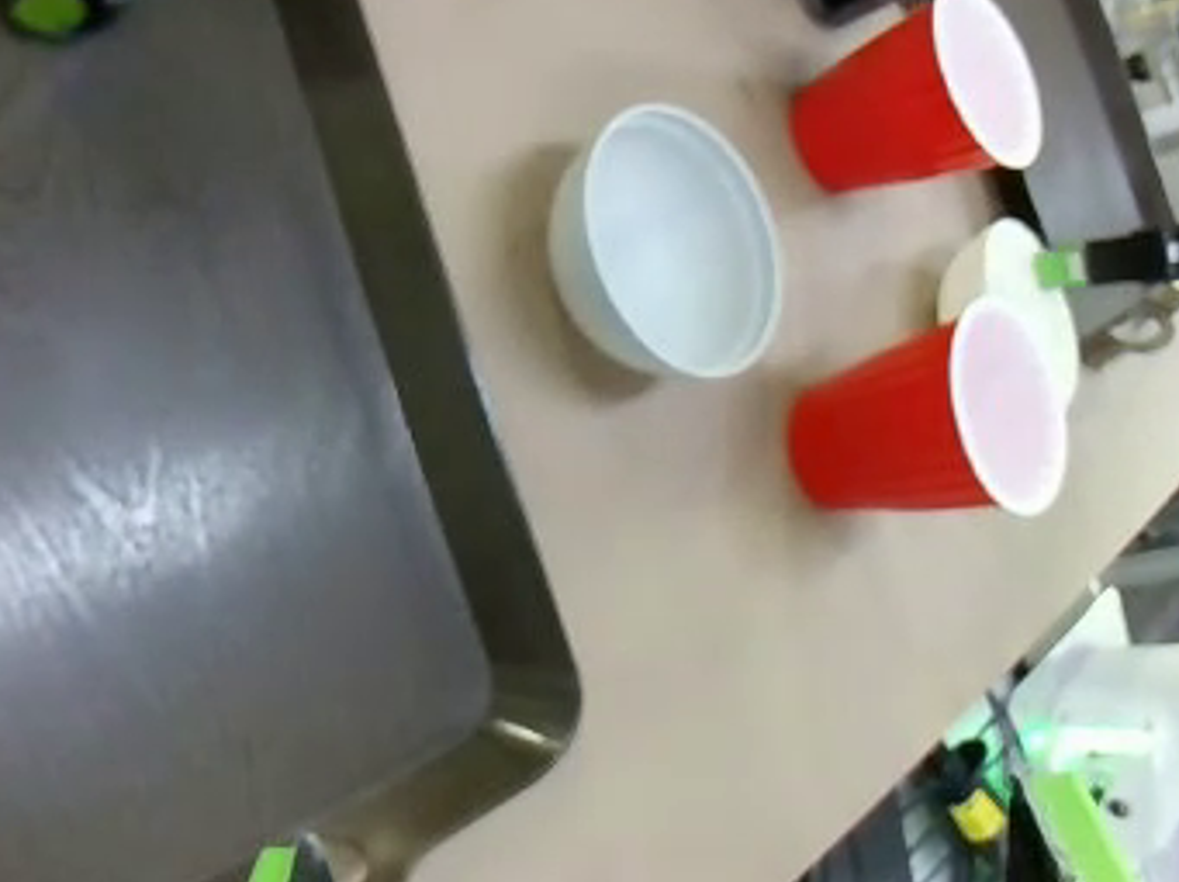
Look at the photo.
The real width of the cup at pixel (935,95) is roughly 80 millimeters.
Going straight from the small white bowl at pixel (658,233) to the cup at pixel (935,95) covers 149 millimeters.
